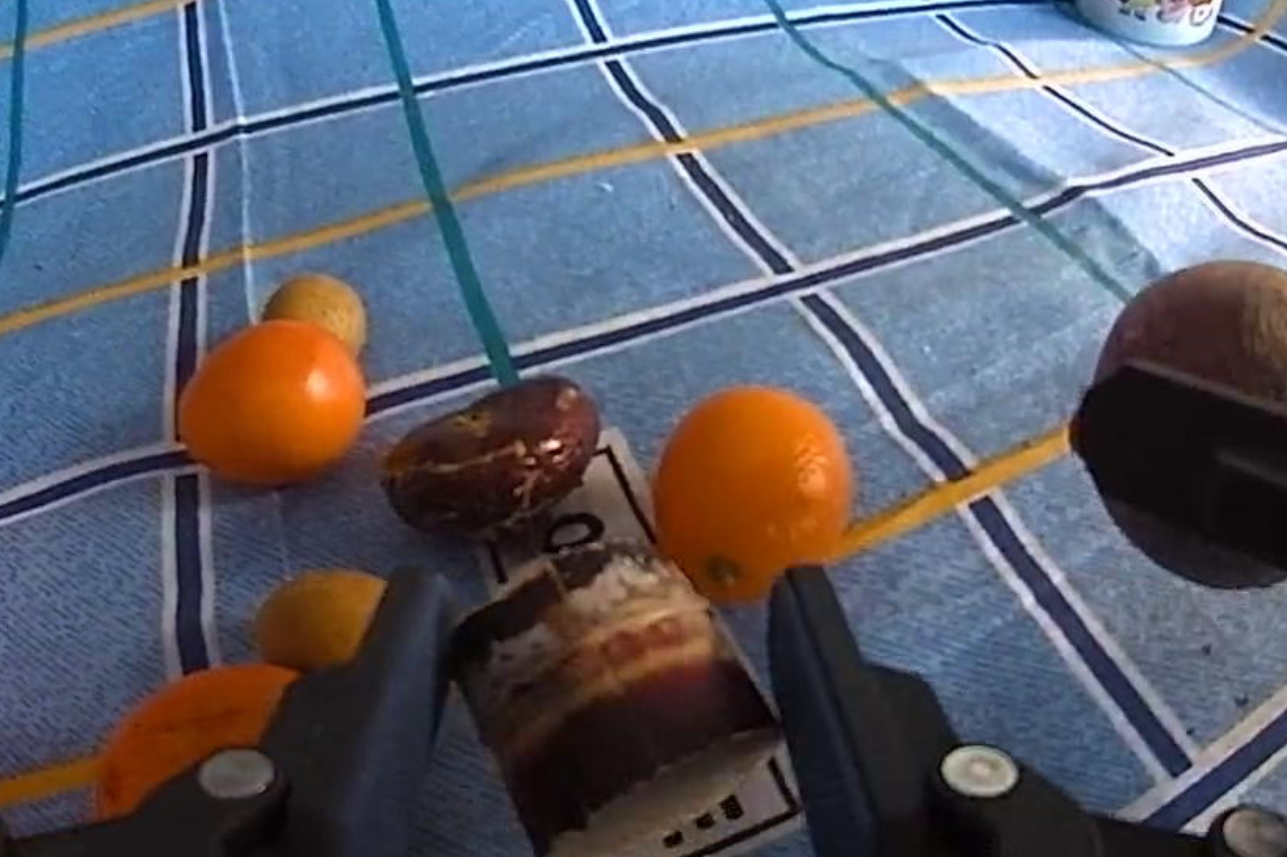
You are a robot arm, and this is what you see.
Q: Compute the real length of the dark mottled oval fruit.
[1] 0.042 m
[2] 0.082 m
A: [1] 0.042 m
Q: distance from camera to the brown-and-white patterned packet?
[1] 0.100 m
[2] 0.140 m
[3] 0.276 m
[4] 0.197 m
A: [1] 0.100 m
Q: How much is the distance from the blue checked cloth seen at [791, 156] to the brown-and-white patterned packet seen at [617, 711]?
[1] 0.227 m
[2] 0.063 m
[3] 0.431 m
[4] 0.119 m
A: [1] 0.227 m
